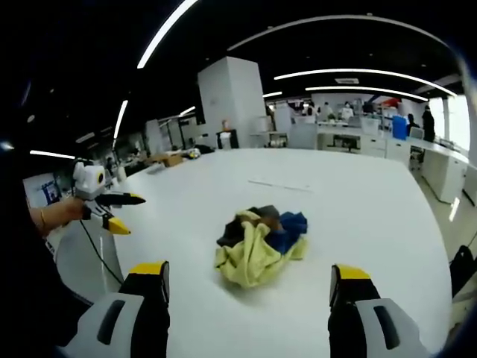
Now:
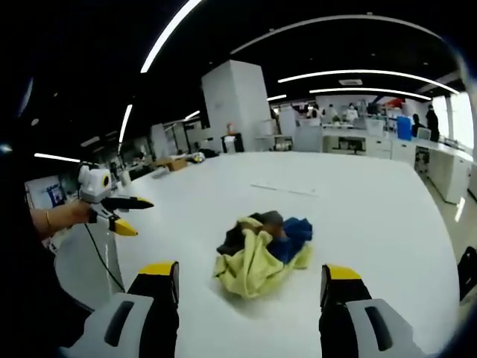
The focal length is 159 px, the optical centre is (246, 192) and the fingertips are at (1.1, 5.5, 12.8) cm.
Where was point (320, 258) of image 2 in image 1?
[316, 250]
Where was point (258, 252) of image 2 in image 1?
[256, 243]
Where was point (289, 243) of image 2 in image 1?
[286, 235]
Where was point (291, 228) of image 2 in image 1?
[287, 221]
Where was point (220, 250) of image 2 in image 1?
[220, 242]
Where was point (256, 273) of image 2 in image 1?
[255, 262]
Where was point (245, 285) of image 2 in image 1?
[246, 274]
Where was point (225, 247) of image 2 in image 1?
[225, 240]
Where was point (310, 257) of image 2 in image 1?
[305, 249]
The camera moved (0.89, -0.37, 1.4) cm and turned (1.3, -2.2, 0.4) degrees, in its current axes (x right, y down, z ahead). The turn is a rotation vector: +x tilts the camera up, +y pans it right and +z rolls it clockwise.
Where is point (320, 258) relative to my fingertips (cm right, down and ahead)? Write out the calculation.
Match in image 1: (316, 250)
Lens distortion: too large to triangulate
Depth ≈ 25.3 cm
Right of the camera ≈ 13.7 cm
Down from the camera ≈ 12.3 cm
Offset = (right, down, depth) − fingertips = (13.7, 12.3, 25.3) − (1.1, 5.5, 12.8) = (12.6, 6.8, 12.5) cm
Between the fingers? no
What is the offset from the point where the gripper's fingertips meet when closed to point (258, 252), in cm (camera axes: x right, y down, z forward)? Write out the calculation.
Match in image 1: (256, 243)
Lens distortion: small
With the camera's turn undone = (256, 243) rotated by (-1.3, 2.2, -0.4) degrees = (263, 247)
Parallax in x = 263 − 258 = 5 px, too small to triangulate
Depth ≈ 22.9 cm
Right of the camera ≈ 1.7 cm
Down from the camera ≈ 9.2 cm
Offset = (right, down, depth) − fingertips = (1.7, 9.2, 22.9) − (1.1, 5.5, 12.8) = (0.6, 3.7, 10.1) cm
Between the fingers? no
